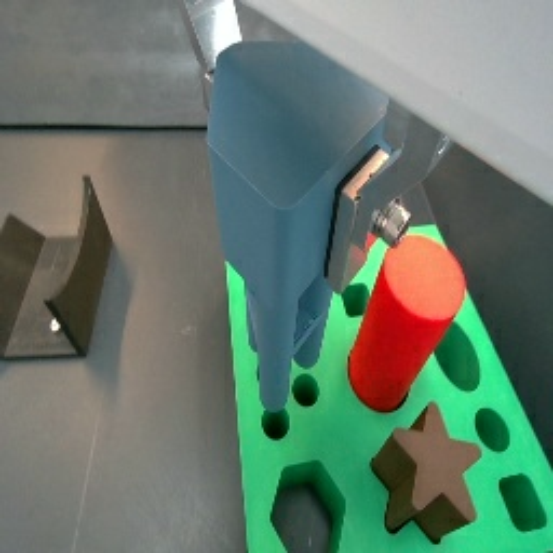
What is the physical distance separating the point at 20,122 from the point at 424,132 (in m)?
0.599

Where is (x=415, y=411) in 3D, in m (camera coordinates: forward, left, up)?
(0.270, -0.117, -0.082)

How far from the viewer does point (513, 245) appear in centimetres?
33.0

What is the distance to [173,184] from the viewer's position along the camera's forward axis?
45.6 cm

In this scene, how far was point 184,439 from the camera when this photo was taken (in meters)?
0.301

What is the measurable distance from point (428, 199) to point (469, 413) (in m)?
0.258

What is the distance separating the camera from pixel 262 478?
0.795 feet

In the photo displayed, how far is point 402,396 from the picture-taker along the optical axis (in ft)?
0.859

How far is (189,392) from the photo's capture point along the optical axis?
32.2 centimetres

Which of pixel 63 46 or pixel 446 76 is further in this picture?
pixel 63 46

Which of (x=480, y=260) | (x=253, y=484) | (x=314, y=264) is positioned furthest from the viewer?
(x=480, y=260)

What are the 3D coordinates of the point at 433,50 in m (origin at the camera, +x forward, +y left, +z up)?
(0.062, -0.030, 0.031)

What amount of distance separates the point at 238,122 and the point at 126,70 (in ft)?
1.520

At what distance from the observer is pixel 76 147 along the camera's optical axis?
485 millimetres

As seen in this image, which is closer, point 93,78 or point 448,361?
point 448,361

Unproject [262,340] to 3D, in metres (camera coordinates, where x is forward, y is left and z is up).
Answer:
(0.175, 0.004, -0.025)

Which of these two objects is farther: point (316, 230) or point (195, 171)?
point (195, 171)

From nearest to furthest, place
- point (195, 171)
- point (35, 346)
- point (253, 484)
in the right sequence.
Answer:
point (253, 484)
point (35, 346)
point (195, 171)

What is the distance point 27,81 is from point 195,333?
1.346ft

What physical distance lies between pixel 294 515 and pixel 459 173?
0.346m

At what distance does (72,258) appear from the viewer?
0.318 meters

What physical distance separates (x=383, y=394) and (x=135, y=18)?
20.03 inches

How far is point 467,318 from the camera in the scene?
1.026 ft
